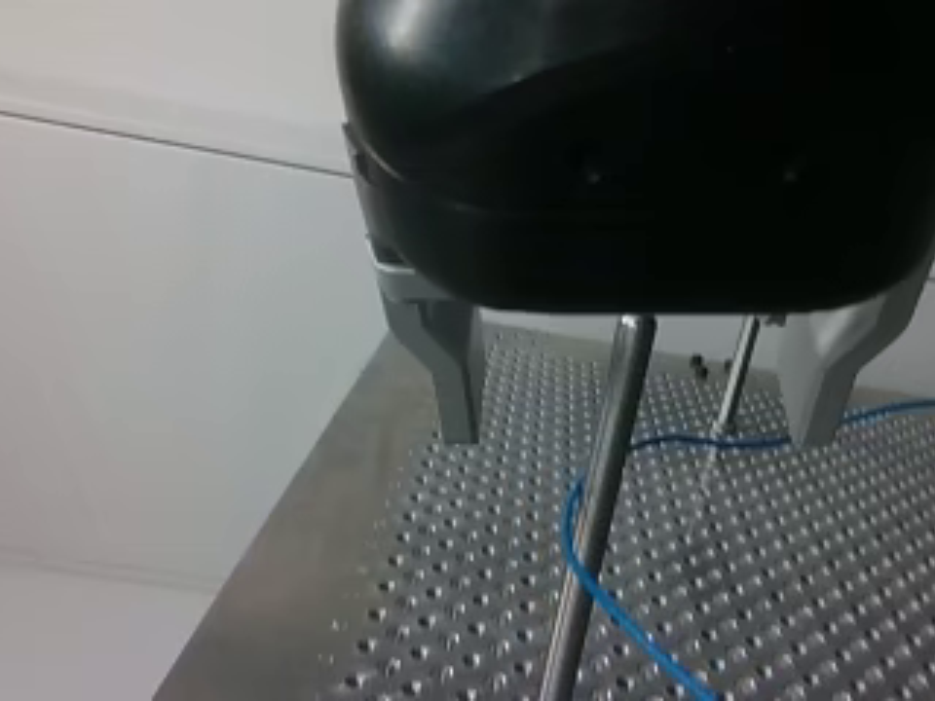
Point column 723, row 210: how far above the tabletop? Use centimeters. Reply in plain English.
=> Its height is 20.9 cm.
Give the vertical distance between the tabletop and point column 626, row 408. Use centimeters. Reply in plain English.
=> It's 12.7 cm up.
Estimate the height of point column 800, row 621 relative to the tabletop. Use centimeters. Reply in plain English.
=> It's 0.0 cm up.
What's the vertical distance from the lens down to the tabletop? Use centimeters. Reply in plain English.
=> It's 22.0 cm up.
